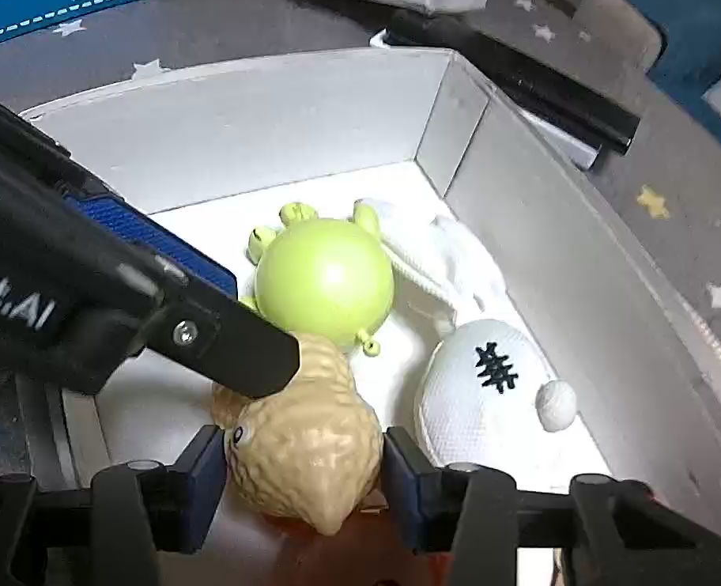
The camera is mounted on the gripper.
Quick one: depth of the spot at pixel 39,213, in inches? Approximately 2.6 inches.
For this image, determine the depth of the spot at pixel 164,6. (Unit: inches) Approximately 14.6 inches.
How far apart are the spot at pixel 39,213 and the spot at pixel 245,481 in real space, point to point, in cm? Approximately 8.5 centimeters.
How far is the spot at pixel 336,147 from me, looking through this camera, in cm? Approximately 27.2 centimeters.
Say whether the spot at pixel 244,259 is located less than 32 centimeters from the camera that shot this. Yes.
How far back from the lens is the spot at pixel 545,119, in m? Approximately 0.328 meters.
